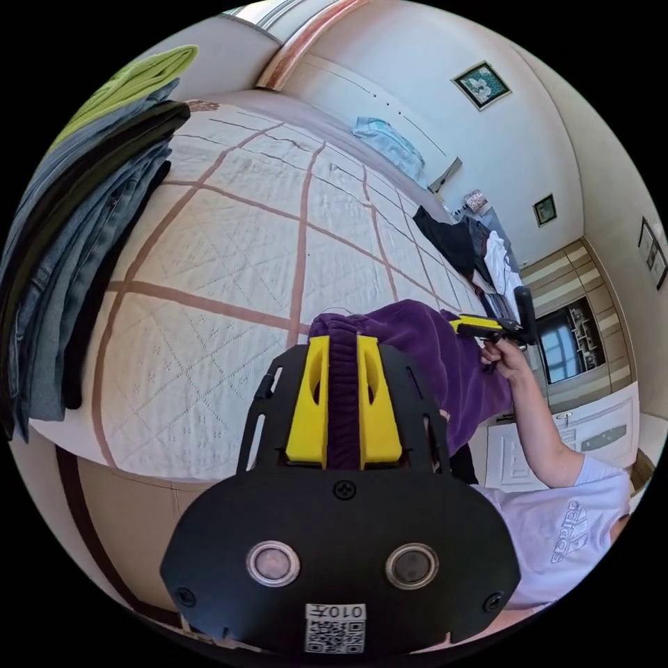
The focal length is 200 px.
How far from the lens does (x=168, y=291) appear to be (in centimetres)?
14.7

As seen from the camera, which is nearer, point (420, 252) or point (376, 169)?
point (420, 252)

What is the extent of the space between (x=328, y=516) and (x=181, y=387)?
169mm

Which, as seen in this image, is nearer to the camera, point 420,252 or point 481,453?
point 420,252

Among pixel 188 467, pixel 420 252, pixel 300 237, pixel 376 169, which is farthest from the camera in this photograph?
pixel 376 169

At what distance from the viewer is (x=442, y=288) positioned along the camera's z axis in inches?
21.84

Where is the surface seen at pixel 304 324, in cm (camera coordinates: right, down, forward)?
(-3.6, -1.8, 22.6)

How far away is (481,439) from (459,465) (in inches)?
84.12

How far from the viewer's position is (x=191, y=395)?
0.472 ft

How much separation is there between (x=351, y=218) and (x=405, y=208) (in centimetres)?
47.9

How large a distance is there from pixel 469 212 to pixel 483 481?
142.01 inches

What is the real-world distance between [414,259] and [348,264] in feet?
0.955

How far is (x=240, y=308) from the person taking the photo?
19.0cm

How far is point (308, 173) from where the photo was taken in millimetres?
368

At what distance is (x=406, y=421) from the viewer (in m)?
0.070

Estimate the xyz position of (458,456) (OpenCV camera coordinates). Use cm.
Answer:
(46.2, 43.2, 56.9)

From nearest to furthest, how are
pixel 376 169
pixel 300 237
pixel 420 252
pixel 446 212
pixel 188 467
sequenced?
pixel 188 467 < pixel 300 237 < pixel 420 252 < pixel 376 169 < pixel 446 212

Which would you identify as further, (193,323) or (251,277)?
(251,277)

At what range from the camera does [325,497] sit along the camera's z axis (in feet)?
0.147

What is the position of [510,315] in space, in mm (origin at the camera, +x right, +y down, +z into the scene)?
(930, -131, 785)

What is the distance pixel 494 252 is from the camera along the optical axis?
729 mm

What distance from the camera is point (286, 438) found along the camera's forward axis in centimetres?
6.6

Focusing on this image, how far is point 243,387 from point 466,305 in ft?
2.668
